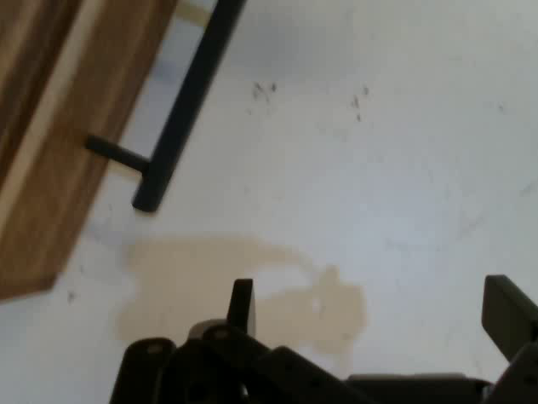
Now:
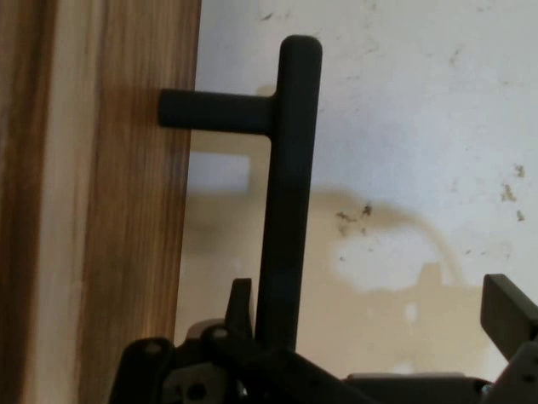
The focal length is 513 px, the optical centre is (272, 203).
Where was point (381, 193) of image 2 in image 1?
[286, 84]
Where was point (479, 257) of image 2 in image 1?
[330, 138]
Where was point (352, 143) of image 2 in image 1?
[278, 49]
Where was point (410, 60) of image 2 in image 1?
[326, 12]
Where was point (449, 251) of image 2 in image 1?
[314, 130]
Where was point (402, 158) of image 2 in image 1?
[304, 67]
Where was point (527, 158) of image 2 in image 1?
[374, 89]
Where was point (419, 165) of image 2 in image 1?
[312, 74]
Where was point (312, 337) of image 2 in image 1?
[217, 157]
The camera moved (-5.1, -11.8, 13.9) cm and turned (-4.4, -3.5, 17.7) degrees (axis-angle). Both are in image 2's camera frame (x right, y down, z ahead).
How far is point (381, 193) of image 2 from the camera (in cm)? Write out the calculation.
In image 1: (286, 84)
Lens distortion: small
With the camera's turn undone = (286, 84) rotated by (4.4, 3.5, -17.7) degrees = (274, 39)
Shift in y = 39 - 193 = -154 px
Pixels from centre = 39 - 203 = -164 px
Depth = (focal length · move down - pixels from centre · move ahead) / shift = (513 · (-11.8) - (-164) · 13.9) / (-154) = (-6053.4 - (-2279.6)) / (-154) = -3773.8 / (-154) = 24.5 cm
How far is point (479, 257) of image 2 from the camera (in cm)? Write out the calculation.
In image 1: (330, 138)
Lens distortion: small
With the camera's turn undone = (330, 138) rotated by (4.4, 3.5, -17.7) degrees = (333, 78)
Shift in y = 78 - 257 = -179 px
Pixels from centre = 78 - 203 = -125 px
Depth = (focal length · move down - pixels from centre · move ahead) / shift = (513 · (-11.8) - (-125) · 13.9) / (-179) = (-6053.4 - (-1737.5)) / (-179) = -4315.9 / (-179) = 24.1 cm
